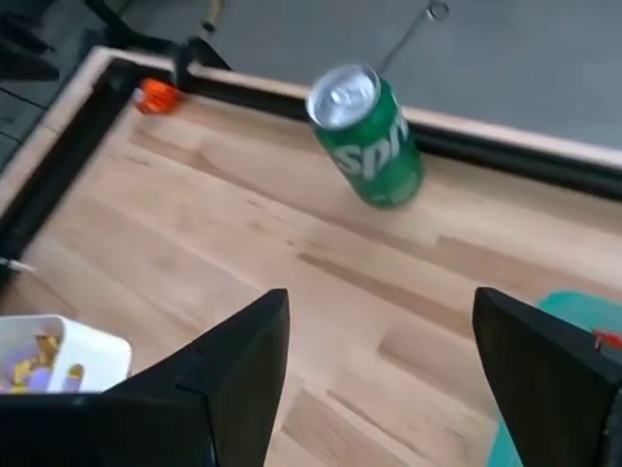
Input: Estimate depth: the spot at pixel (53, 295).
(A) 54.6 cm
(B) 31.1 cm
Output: A
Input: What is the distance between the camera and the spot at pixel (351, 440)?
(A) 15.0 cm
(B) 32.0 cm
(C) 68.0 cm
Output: B
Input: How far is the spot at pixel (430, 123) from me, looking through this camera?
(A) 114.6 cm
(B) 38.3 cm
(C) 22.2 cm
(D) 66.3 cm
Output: B
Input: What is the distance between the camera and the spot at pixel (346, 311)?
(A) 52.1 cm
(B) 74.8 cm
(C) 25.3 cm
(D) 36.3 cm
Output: D
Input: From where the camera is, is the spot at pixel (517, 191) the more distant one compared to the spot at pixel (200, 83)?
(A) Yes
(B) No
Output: B
